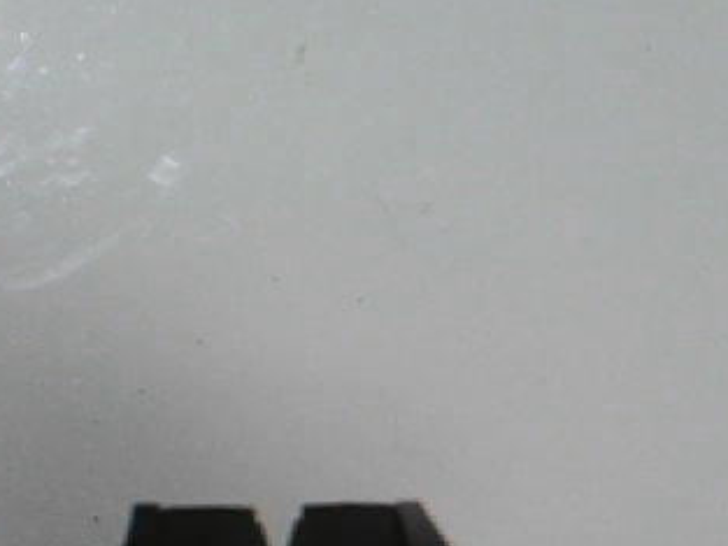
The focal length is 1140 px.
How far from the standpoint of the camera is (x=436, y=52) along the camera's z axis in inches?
14.15

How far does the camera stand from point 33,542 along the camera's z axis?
0.297m

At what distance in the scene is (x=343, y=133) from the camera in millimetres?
346

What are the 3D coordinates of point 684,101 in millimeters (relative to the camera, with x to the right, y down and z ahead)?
(98, -53, 365)

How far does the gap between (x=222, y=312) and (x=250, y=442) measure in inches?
1.50

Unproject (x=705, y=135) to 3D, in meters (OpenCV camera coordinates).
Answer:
(0.103, -0.042, 0.362)

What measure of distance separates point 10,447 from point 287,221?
0.101 meters

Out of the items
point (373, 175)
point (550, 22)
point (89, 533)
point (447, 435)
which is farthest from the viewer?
point (550, 22)

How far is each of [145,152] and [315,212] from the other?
0.176ft

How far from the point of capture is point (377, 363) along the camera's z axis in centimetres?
32.5

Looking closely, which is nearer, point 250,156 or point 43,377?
point 43,377

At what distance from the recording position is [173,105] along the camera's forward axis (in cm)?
34.2

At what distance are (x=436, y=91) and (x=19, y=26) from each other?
12.9cm

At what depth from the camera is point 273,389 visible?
1.045ft

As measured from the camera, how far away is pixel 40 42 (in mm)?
342

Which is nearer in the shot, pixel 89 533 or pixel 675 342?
pixel 89 533

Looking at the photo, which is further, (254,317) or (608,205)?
(608,205)

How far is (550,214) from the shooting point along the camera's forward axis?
34.7 cm

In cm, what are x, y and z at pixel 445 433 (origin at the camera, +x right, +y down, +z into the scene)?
(2.2, 4.5, 32.1)

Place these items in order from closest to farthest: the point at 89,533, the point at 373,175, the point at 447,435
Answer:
the point at 89,533
the point at 447,435
the point at 373,175

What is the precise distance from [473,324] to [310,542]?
0.751 ft

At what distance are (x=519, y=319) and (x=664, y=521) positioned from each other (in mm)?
67

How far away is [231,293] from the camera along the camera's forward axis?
1.068 feet
